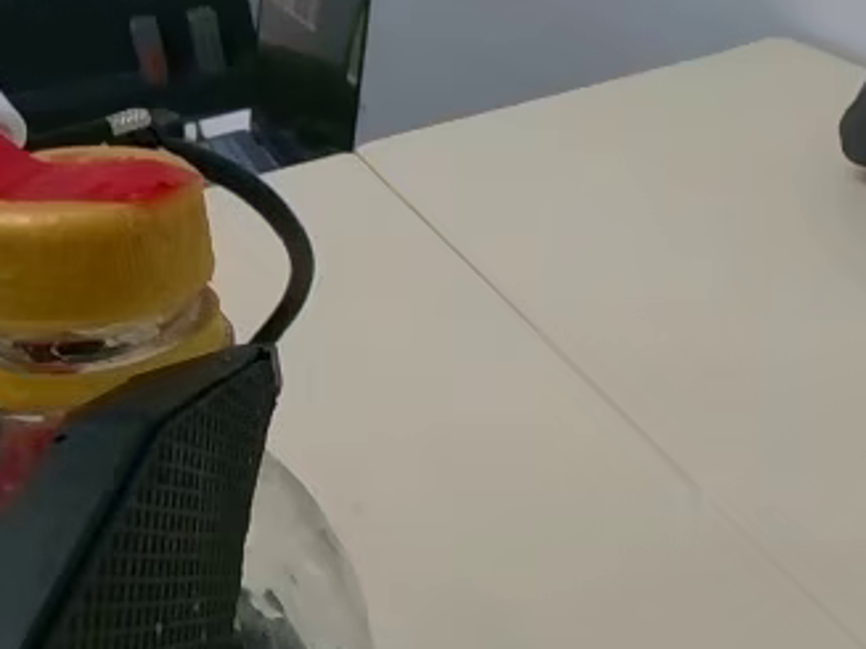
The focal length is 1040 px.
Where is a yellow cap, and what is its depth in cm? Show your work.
Position in the image: (22, 266)
Edges: (68, 203), (79, 329)
Span in the image = √((79 − 68)² + (329 − 203)²) = 126 px
Actual span ≈ 1.3 cm
Depth = focal length × actual span ÷ span in the image = 1040 × 1.3 ÷ 126 = 10.7 cm
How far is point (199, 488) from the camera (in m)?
0.082
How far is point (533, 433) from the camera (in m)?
0.440
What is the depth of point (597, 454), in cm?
42.5
